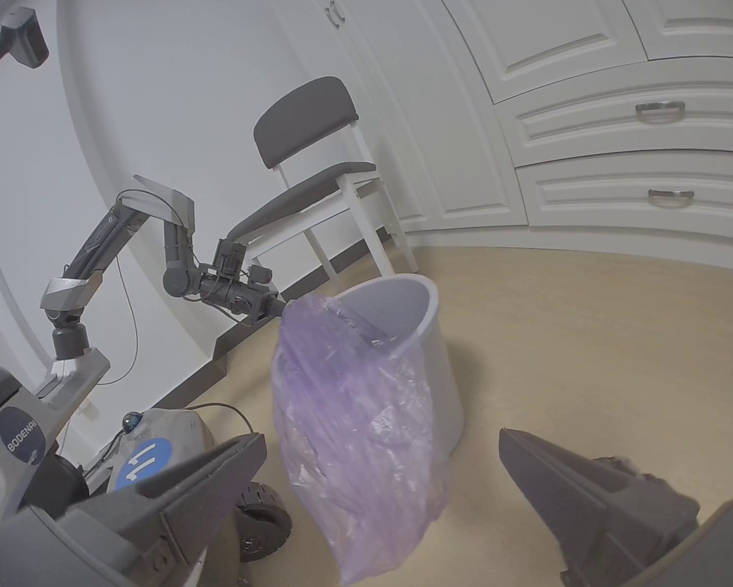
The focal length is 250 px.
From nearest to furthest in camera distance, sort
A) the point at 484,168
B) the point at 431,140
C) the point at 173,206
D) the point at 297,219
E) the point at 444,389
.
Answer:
the point at 444,389 → the point at 173,206 → the point at 297,219 → the point at 484,168 → the point at 431,140

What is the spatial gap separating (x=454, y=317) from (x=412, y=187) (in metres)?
0.627

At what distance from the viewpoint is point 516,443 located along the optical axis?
73 mm

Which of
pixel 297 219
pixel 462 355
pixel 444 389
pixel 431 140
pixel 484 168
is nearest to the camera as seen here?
pixel 444 389

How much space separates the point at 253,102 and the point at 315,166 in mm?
520

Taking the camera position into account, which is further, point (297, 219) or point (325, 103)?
point (325, 103)

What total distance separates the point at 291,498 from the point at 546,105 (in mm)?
982

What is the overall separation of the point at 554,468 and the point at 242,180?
1490 mm

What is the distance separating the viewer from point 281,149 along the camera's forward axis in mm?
820

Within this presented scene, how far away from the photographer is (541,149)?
0.512 meters

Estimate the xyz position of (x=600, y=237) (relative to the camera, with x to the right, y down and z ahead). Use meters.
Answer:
(0.614, -0.157, 0.513)

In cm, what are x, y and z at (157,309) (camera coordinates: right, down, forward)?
(-85.9, 5.2, 87.2)

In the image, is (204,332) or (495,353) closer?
(495,353)

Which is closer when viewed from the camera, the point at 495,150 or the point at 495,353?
the point at 495,353

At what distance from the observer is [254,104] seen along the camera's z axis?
1139mm

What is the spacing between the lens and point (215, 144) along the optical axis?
109.9cm

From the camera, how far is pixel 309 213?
570 millimetres

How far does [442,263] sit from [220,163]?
1.191m

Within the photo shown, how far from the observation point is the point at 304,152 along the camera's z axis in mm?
1217

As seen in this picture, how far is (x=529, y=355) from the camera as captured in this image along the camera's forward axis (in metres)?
0.411

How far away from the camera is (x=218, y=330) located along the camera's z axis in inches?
48.78

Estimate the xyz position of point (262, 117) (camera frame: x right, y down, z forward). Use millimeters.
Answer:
(-384, -645, 796)

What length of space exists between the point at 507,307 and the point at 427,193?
0.597m
